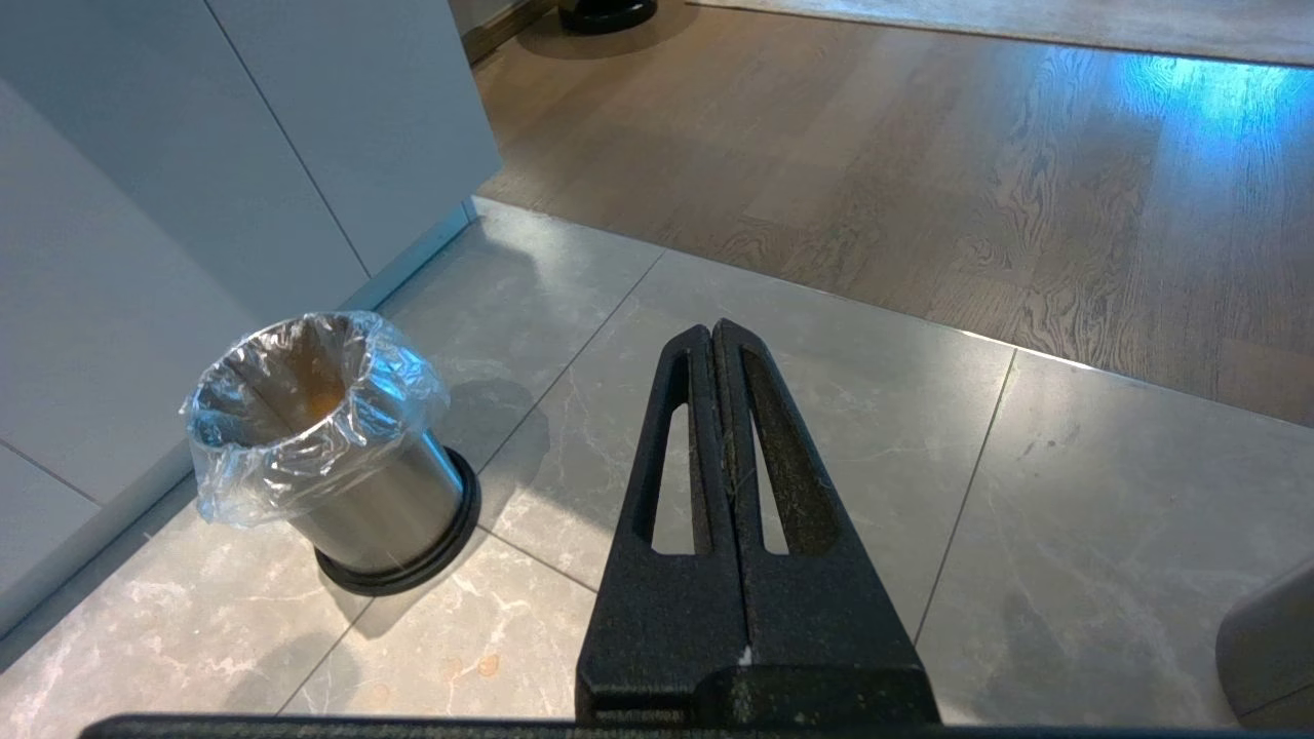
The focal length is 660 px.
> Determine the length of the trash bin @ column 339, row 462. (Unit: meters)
0.343m
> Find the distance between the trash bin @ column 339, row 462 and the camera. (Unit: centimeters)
62.5cm
